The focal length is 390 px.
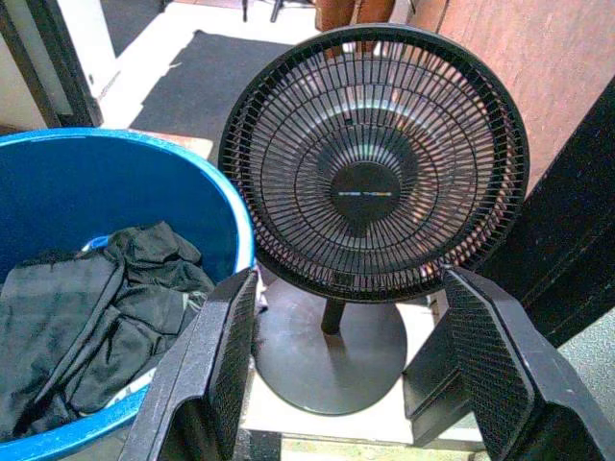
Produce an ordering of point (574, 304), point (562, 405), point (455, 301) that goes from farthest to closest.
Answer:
point (574, 304), point (455, 301), point (562, 405)

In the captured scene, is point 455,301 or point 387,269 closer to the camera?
point 455,301

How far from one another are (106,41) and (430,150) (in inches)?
45.53

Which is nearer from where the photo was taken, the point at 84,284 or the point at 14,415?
the point at 14,415

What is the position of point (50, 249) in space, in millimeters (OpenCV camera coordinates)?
(-302, 29, 445)

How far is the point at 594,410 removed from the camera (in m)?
0.064

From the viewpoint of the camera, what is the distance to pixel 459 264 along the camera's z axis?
478 millimetres

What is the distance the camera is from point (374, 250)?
0.485 m

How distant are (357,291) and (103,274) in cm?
30.2

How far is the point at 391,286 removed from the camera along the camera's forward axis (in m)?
0.507

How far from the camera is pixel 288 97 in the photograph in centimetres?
40.5

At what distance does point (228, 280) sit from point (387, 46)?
33.0 cm

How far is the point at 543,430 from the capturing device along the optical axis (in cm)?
7.0

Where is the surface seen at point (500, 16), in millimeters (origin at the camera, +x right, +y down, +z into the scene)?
(324, -357, 668)

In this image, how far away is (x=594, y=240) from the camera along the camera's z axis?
0.327m

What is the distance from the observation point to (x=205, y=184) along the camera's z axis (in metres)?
0.380

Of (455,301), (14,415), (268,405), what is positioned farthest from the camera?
(268,405)

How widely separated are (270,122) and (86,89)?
93.3 centimetres

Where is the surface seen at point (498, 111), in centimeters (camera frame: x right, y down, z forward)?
(18.6, -11.2, 38.6)

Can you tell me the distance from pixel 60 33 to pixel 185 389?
120.6 cm

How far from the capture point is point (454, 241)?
468 millimetres

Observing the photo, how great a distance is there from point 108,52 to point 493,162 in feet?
3.972

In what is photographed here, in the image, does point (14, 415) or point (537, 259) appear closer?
point (14, 415)
